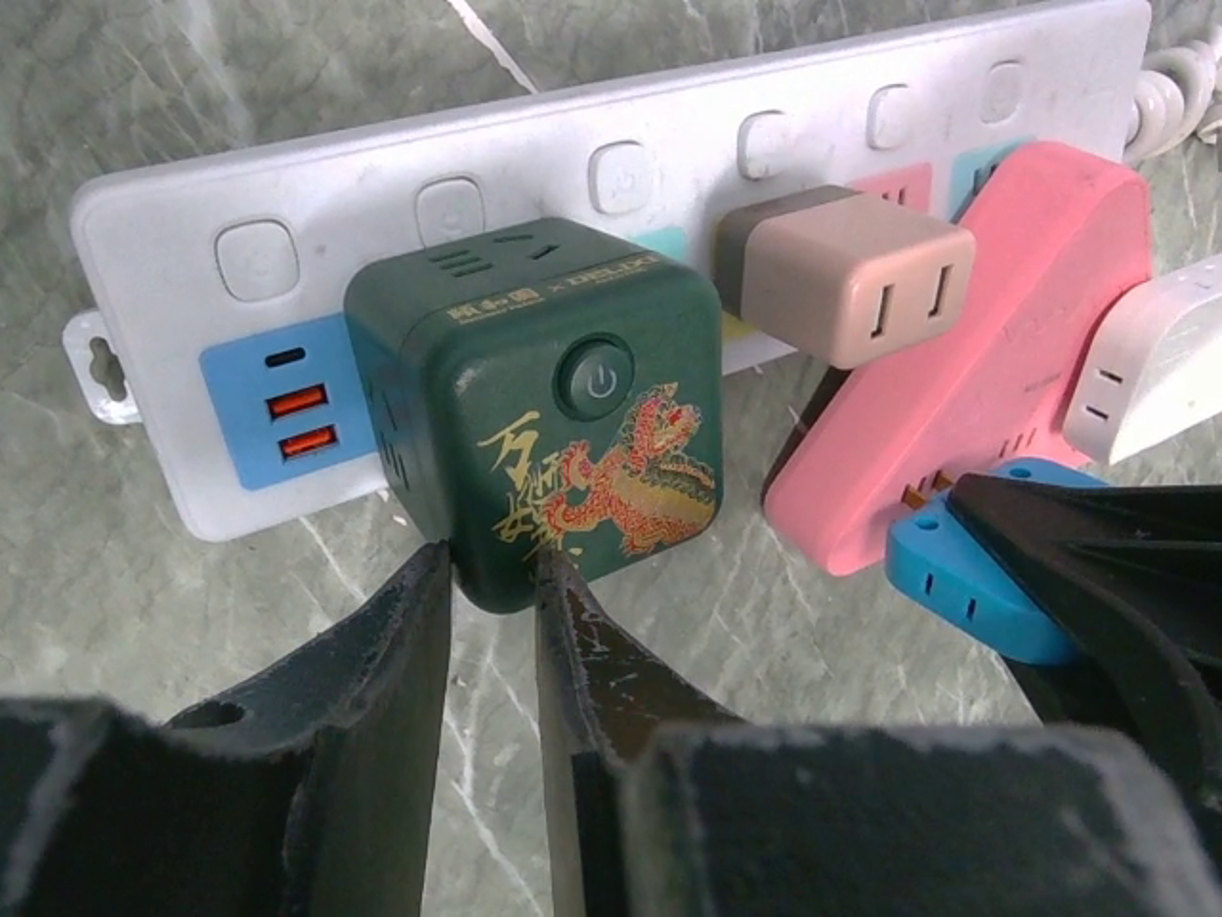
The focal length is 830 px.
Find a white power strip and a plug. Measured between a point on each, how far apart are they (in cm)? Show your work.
White power strip: pixel (228, 239), depth ≈ 16.3 cm
Plug: pixel (841, 268), depth ≈ 17.4 cm
Gap in the image plane ≈ 12.6 cm
Depth gap = 17.4 - 16.3 = 1.1 cm
Total distance = √(gap in the image plane² + depth gap²) = √(12.6² + 1.1²) = 12.6 cm
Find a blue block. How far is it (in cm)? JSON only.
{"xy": [948, 574], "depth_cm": 21.0}
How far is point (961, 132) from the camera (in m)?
0.23
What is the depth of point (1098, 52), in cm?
23.8
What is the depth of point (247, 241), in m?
0.17
